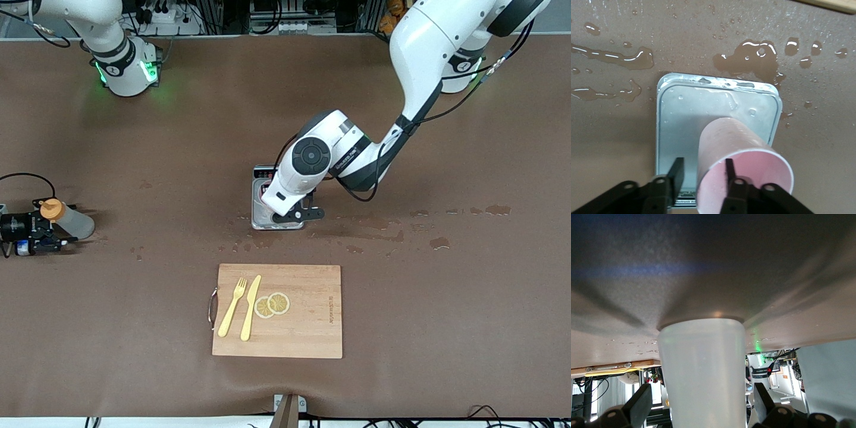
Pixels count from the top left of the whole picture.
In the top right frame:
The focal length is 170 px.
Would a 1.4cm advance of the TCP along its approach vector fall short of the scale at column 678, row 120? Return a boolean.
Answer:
true
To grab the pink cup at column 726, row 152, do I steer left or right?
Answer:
right
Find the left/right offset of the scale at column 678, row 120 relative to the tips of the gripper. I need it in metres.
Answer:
left by 0.030m
